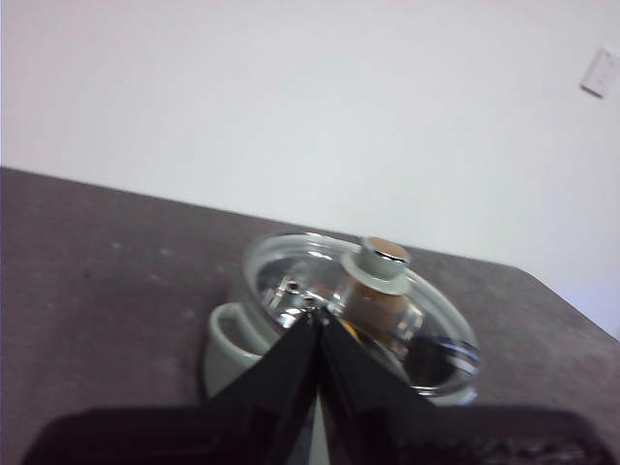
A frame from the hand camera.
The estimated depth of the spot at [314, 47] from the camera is 30.1 inches.
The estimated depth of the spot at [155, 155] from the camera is 30.2 inches.
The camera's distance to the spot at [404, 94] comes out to 33.8 inches.
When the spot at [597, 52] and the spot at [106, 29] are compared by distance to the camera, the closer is the spot at [106, 29].
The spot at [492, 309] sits 34.2 inches from the camera.
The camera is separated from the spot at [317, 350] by 4.4 inches.
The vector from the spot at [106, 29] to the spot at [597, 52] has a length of 37.8 inches.
